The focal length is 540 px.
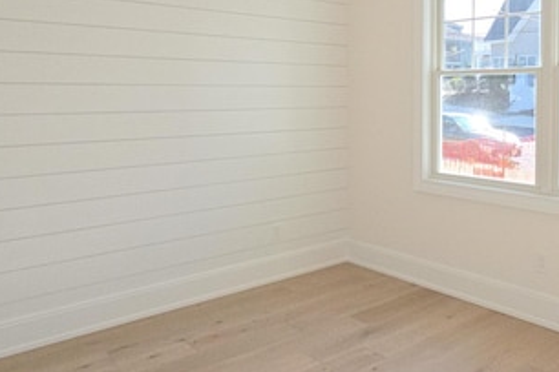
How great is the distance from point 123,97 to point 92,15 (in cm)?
53

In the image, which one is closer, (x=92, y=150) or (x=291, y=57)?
(x=92, y=150)

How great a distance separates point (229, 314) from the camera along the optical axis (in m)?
3.82

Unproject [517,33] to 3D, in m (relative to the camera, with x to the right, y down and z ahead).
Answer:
(1.60, -1.02, 3.37)

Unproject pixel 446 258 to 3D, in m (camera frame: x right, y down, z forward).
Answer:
(1.24, 0.52, 3.96)

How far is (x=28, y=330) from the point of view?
348cm

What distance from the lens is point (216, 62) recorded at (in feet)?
12.7

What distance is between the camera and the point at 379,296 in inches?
157

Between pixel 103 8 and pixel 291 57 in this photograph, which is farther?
pixel 291 57

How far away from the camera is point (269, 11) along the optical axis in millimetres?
4045

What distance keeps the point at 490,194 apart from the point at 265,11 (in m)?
2.11

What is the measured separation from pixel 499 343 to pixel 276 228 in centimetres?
186

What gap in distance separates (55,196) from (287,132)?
5.54ft

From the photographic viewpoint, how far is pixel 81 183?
138 inches

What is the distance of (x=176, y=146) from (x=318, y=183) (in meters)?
1.30

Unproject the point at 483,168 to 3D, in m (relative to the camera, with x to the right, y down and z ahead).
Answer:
(1.46, -0.12, 3.74)

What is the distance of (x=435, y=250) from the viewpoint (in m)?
4.03

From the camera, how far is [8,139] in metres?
3.25

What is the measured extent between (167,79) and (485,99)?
2.20 meters

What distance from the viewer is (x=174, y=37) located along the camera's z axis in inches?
144
